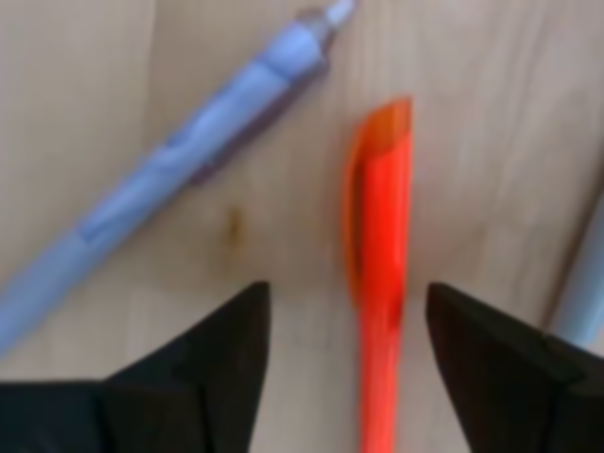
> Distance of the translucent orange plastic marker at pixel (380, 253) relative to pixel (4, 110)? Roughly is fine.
0.10 metres
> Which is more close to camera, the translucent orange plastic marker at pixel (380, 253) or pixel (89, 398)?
pixel (89, 398)
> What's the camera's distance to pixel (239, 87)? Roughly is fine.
0.09 metres
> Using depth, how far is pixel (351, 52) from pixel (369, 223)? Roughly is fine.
0.04 metres
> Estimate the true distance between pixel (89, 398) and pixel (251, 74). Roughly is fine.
0.08 metres
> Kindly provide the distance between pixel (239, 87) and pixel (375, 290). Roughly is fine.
0.06 metres
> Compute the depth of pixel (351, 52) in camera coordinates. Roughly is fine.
0.10 metres
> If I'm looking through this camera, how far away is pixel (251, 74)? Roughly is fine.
0.09 metres
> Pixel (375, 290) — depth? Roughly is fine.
0.11 metres
